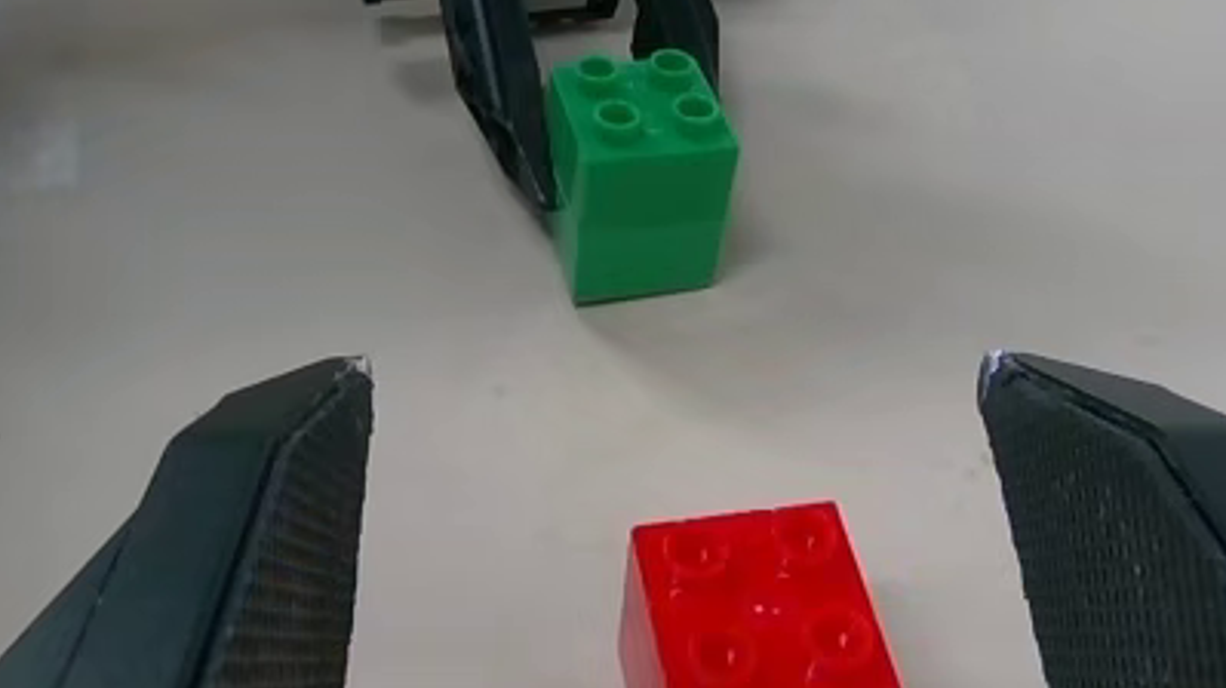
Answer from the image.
1.4 centimetres wide hole, the green cube at pixel (643, 139) pass or not
Reply YES or NO.
NO
